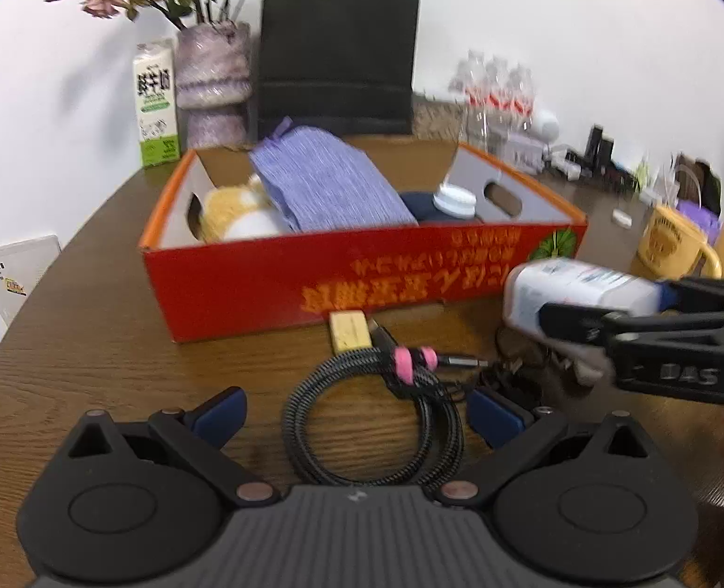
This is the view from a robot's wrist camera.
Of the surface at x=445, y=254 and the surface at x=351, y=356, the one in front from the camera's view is the surface at x=351, y=356.
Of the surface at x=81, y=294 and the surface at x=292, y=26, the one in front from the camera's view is the surface at x=81, y=294.
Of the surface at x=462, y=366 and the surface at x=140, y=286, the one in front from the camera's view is the surface at x=462, y=366.
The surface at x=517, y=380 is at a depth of 188 millimeters.
